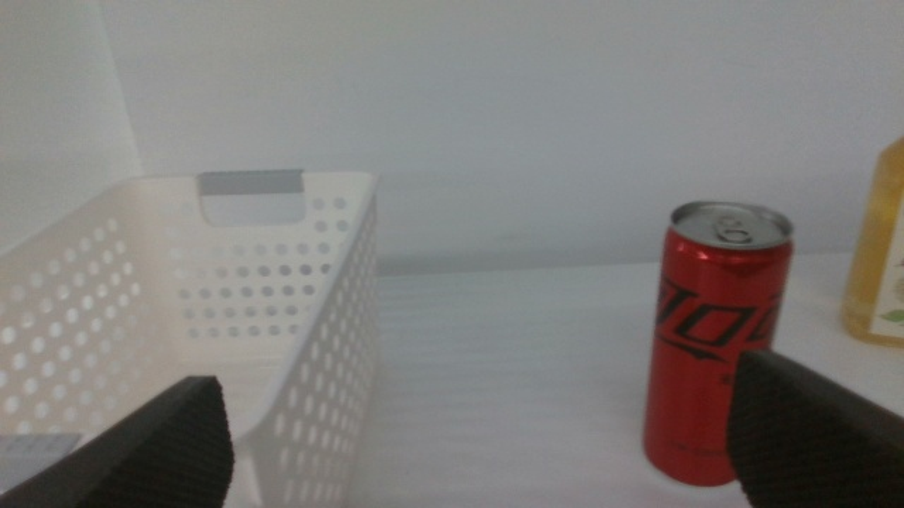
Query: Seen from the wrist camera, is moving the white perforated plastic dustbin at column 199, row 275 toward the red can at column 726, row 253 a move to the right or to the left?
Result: right
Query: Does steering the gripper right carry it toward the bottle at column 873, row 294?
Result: yes
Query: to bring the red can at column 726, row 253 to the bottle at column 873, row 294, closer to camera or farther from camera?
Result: farther
